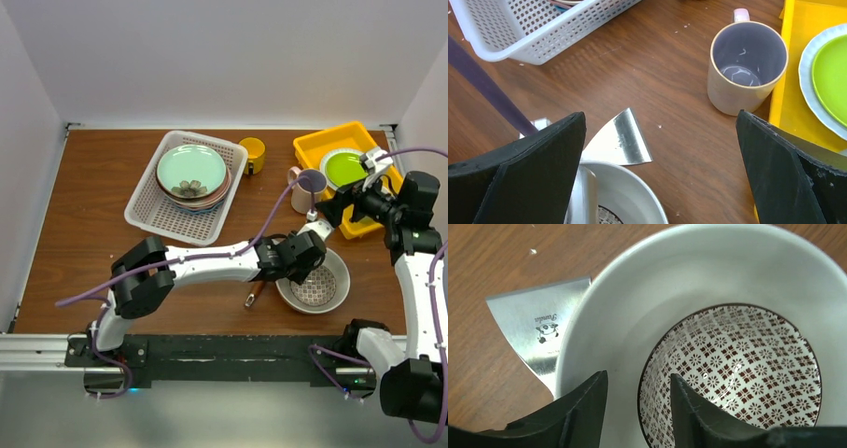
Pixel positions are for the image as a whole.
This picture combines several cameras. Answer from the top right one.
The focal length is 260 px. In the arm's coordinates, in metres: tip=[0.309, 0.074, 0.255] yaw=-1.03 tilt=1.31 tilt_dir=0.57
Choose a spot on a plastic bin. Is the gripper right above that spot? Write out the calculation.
Plastic bin: at (483, 7)
Going straight down, the gripper lands at: (682, 170)
Error right in the image ≈ -0.327 m
Error up in the image ≈ 0.260 m
Image right, in the arm's axes = (cos(yaw), sin(yaw)) = (cos(-1.03), sin(-1.03)) = (0.515, -0.857)
Image up, in the arm's axes = (-sin(yaw), cos(yaw)) = (0.857, 0.515)
Move = error right × image right + error up × image up = -0.327 × (0.515, -0.857) + 0.260 × (0.857, 0.515) = (0.054, 0.414) m
New position = tip + move = (0.309, 0.074) + (0.054, 0.414) = (0.363, 0.488) m
Distance to move = √(0.054² + 0.414²) = 0.418 m
Lined up (within 0.02 m)? 0.418 ≥ 0.02, so no
